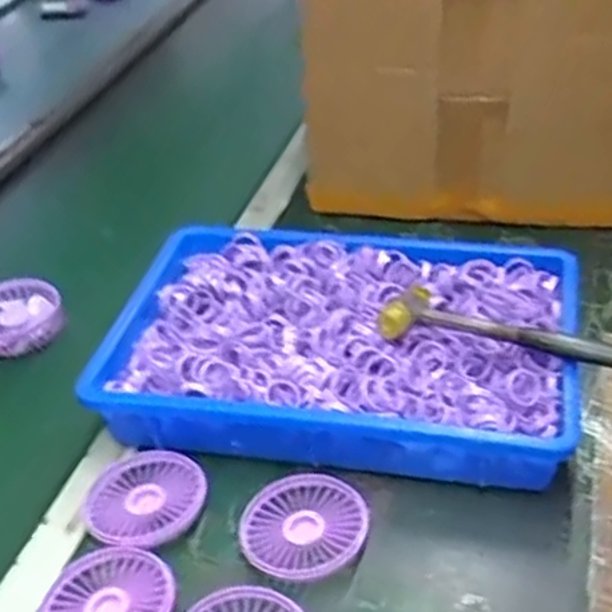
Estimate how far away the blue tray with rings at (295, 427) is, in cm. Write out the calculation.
Endpoints: (80, 373), (580, 408)
Real size ~ 41.9 cm
Size in the image = sqrt((580 - 80)**2 + (408 - 373)**2) = 501 px
Focal length ~ 810 px
Distance from the camera = focal length * real size / size in the image = 810 * 41.9 / 501 = 67.7 cm
